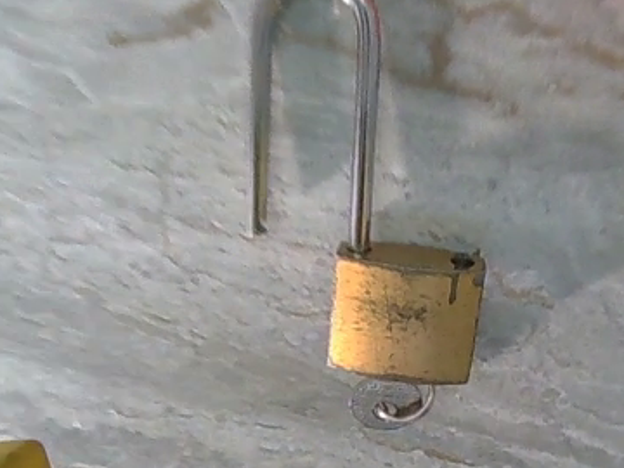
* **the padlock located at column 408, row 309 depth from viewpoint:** 13.3 cm
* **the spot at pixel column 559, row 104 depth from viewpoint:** 12.5 cm
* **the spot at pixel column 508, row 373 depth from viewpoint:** 14.9 cm
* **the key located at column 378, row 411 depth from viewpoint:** 15.9 cm
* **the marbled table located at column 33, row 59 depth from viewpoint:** 14.0 cm
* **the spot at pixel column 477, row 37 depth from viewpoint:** 12.3 cm
